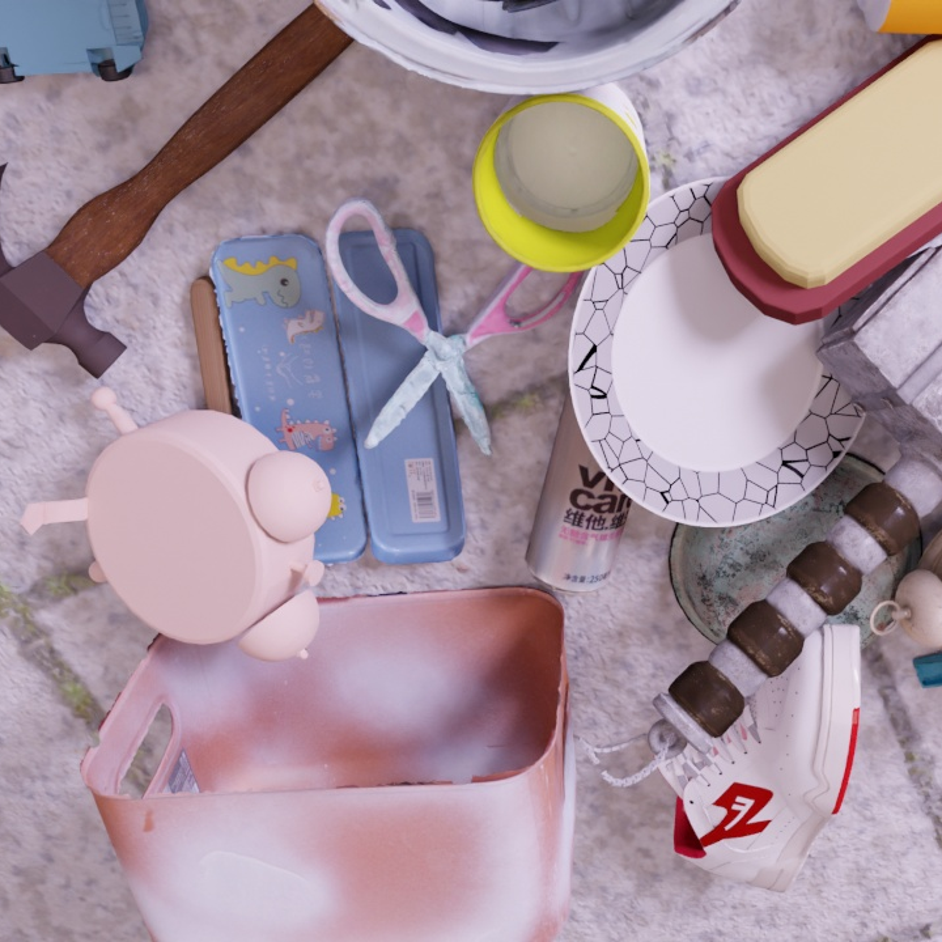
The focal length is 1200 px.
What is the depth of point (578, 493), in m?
0.675
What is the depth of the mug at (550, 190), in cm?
59.8
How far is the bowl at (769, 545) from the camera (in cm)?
73.5
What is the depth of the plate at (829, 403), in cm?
65.7
